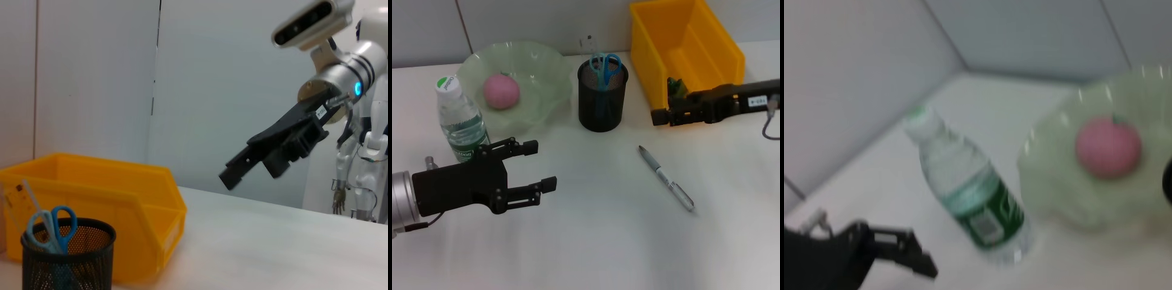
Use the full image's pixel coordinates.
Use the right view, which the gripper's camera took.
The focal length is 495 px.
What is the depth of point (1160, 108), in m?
0.528
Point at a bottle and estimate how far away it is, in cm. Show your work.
Location: (971, 191)
Edges: (943, 205), (992, 164)
Size in the image = √((992 - 943)² + (205 - 164)²) = 64 px
Real size ≈ 5.7 cm
Distance = focal length · real size / size in the image = 495 · 5.7 / 64 = 44.1 cm
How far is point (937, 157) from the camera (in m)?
0.426
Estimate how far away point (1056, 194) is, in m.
0.485
